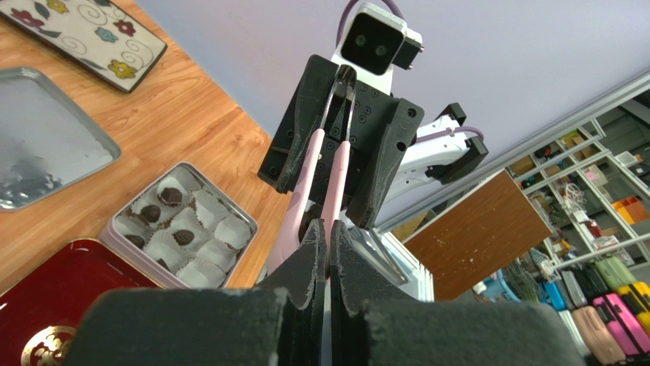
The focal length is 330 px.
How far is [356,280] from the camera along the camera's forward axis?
0.079 meters

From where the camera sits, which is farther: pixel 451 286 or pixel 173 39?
pixel 451 286

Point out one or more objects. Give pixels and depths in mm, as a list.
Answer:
- white crinkled paper cup (228, 229): 584 mm

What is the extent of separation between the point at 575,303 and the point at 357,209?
167.38 inches

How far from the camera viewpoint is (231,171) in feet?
2.328

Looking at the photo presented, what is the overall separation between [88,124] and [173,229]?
8.68 inches

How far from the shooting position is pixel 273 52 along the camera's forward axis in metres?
0.796

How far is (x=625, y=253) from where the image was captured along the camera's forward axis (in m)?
3.549

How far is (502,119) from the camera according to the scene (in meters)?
0.786

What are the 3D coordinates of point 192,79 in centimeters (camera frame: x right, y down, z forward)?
(-32.2, -25.2, 77.2)

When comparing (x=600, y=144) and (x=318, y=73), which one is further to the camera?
(x=600, y=144)

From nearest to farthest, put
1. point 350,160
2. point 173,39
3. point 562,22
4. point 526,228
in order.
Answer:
point 350,160, point 562,22, point 173,39, point 526,228

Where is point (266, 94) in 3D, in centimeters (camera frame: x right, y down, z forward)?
(-16.4, -23.8, 85.4)

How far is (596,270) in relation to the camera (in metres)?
3.472

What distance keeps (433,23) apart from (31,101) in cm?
73.8

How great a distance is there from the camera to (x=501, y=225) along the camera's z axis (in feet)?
8.056

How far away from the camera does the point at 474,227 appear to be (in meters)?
2.471

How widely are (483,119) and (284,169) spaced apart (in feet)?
2.433
